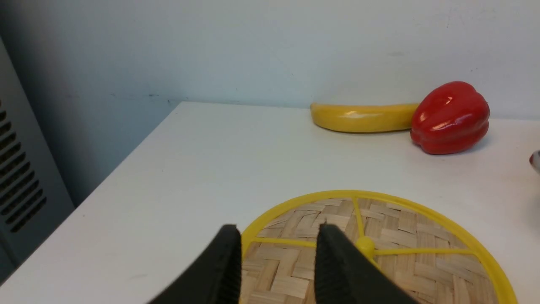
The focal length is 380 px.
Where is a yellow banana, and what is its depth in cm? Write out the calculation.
Pixel: (344, 118)
Edge pixels: (364, 106), (364, 132)
Size in the image = 132 - 106 = 26 px
Real size ≈ 3.4 cm
Depth = focal length × real size / size in the image = 380 × 3.4 / 26 = 49.7 cm
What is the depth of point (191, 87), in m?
0.610
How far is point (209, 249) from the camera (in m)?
0.097
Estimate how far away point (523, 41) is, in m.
0.478
